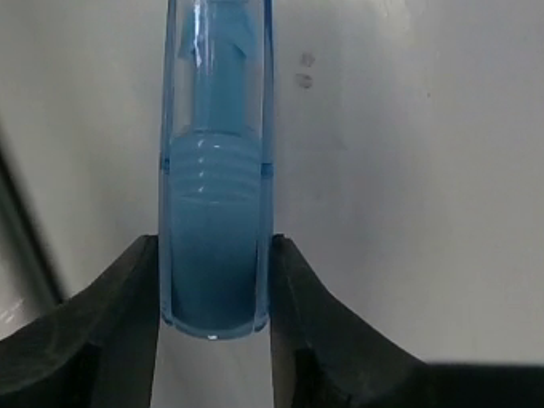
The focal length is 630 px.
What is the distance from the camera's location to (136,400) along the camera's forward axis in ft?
0.34

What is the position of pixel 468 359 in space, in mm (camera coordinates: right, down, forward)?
(52, 41, 173)

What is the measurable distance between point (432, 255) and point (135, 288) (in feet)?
0.29

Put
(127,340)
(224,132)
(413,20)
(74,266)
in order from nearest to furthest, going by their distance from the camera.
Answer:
1. (127,340)
2. (224,132)
3. (413,20)
4. (74,266)

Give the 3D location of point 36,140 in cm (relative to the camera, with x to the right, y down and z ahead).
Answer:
(-6.4, -1.7, 16.6)

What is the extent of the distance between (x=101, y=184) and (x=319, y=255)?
6.1 centimetres

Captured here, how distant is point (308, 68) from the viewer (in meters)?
0.15

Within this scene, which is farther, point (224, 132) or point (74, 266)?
point (74, 266)

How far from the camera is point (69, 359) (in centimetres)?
7.6

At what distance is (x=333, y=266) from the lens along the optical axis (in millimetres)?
169

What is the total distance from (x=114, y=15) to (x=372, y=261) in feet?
0.30

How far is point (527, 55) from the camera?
0.494 ft

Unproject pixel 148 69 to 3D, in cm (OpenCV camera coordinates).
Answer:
(-3.2, -3.4, 15.8)

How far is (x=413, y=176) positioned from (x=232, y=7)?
0.07 meters

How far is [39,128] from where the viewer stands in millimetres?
165

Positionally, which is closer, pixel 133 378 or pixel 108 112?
pixel 133 378

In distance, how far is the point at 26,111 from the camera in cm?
16.4

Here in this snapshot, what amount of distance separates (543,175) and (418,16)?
5.0 cm

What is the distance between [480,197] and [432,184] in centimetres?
1.2

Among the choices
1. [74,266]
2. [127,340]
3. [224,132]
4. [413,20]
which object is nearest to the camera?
[127,340]

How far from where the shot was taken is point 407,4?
0.490 ft

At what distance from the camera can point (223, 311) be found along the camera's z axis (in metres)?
0.13

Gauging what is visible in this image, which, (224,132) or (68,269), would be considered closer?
(224,132)
